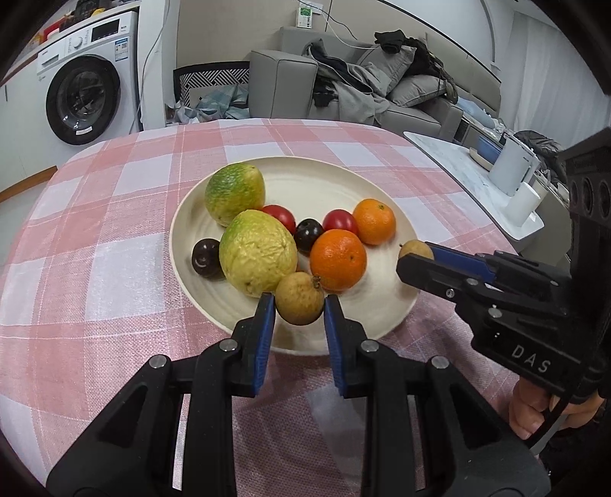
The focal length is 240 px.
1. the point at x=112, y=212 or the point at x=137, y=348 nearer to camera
point at x=137, y=348
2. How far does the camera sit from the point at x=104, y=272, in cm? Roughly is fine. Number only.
14
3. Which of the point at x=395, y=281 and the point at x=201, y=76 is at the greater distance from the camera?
point at x=201, y=76
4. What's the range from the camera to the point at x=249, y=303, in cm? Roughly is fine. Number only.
15
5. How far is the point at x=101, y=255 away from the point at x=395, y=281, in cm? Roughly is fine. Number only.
25
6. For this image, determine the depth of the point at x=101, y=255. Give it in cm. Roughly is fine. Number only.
15
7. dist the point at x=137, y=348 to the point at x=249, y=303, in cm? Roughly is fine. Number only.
8
